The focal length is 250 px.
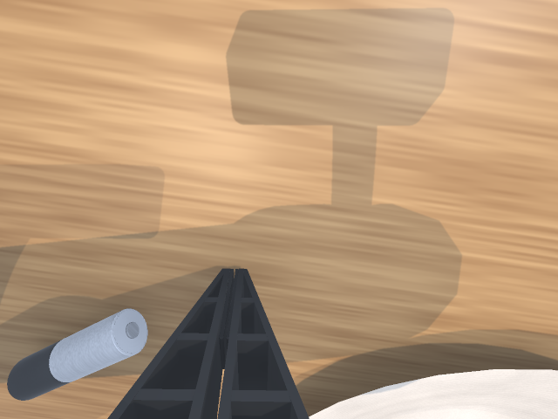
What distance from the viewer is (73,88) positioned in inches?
3.28

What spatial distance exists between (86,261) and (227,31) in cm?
11.4

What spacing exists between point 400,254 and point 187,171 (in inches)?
3.84

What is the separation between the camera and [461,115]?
0.096 m

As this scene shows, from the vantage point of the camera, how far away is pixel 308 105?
91 millimetres

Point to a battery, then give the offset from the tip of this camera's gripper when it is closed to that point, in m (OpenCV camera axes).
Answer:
(78, 355), offset (-0.070, 0.033, -0.008)

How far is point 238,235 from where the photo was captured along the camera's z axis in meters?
0.108

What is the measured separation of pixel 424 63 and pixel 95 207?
0.445 ft

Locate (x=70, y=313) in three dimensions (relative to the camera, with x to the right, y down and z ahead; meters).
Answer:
(-0.109, 0.054, 0.119)

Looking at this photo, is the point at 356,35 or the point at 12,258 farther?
the point at 12,258

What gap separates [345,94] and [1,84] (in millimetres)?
124

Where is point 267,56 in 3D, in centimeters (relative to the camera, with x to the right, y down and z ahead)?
(-0.5, -5.2, 8.5)

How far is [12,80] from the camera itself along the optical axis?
8.1cm

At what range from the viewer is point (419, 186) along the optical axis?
10.5cm

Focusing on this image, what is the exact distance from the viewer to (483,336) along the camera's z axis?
0.445 ft

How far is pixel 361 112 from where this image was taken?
0.093 meters
